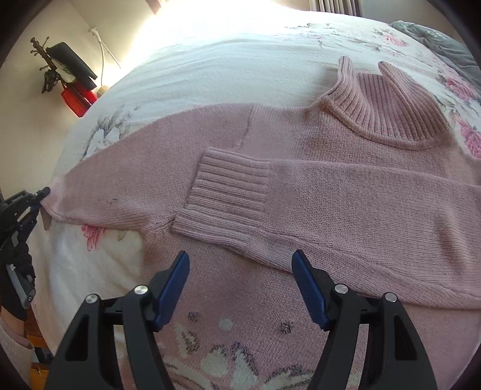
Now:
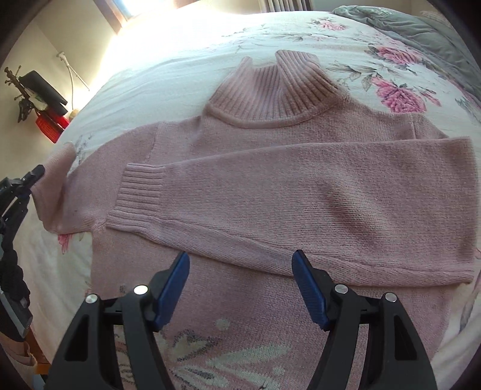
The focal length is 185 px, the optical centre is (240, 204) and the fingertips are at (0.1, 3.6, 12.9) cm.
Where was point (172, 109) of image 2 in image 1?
[263, 91]
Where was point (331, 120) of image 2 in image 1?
[441, 155]
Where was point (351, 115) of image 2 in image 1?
[453, 153]
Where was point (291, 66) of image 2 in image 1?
[403, 85]
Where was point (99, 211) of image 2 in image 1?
[157, 206]
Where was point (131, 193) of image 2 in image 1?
[216, 190]
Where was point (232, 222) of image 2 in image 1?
[367, 248]
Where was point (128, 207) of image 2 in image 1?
[210, 208]
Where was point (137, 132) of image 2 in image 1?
[219, 109]
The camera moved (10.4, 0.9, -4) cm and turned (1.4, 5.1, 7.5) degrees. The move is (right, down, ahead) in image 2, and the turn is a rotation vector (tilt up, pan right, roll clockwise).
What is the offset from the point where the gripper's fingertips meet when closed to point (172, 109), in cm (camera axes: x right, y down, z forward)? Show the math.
In image 1: (263, 91)
Lens distortion: too large to triangulate
Estimated depth ≈ 25.7 cm
Right of the camera ≈ -11.0 cm
Down from the camera ≈ -15.5 cm
Offset = (right, down, depth) - fingertips = (-11.0, -15.5, 25.7) - (0.1, 3.6, 12.9) = (-11.1, -19.1, 12.8) cm
Between the fingers? no
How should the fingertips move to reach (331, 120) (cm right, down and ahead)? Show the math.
In image 1: (441, 155)
Lens distortion: too large to triangulate
Estimated depth ≈ 15.9 cm
Right of the camera ≈ 9.3 cm
Down from the camera ≈ -8.6 cm
Offset = (right, down, depth) - fingertips = (9.3, -8.6, 15.9) - (0.1, 3.6, 12.9) = (9.2, -12.2, 3.0) cm
Between the fingers? no
